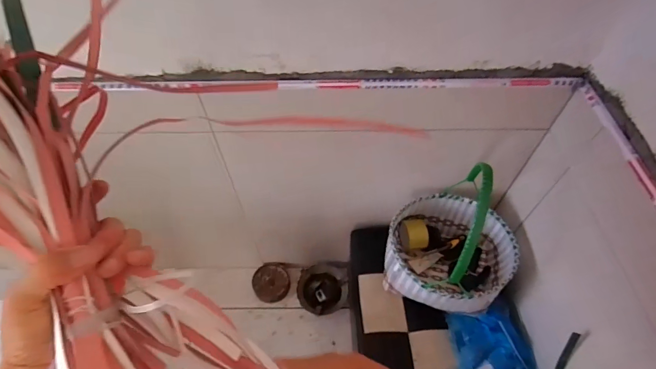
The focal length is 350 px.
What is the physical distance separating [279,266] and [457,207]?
73.8 centimetres

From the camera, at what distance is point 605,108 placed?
2.245ft

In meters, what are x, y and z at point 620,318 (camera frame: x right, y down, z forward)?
(0.528, 0.243, 0.635)

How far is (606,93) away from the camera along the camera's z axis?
690 millimetres

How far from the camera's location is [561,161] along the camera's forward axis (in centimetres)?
80.0

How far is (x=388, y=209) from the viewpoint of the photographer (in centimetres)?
123.4

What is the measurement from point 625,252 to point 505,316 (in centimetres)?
40.3

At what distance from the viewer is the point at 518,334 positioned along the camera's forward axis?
0.932 m

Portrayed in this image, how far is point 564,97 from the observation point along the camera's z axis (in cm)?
77.8

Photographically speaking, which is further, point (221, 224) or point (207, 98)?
point (221, 224)

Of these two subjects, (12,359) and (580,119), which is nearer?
(12,359)

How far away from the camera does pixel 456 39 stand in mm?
737

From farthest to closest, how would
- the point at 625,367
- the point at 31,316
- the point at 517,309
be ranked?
the point at 517,309, the point at 625,367, the point at 31,316

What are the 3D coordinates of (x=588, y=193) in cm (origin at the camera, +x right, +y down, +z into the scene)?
(52.2, 1.8, 70.5)

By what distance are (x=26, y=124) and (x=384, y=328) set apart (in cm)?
91.8

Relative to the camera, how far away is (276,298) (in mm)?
1382

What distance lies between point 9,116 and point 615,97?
0.887 m

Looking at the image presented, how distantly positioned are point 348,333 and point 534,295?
26.53 inches

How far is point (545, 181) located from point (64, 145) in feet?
3.099

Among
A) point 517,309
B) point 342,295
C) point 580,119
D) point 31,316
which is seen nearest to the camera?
point 31,316

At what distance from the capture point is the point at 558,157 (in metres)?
0.809

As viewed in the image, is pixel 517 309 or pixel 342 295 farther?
pixel 342 295

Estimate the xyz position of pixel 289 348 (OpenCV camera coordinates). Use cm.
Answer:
(-14.2, 59.9, 128.4)
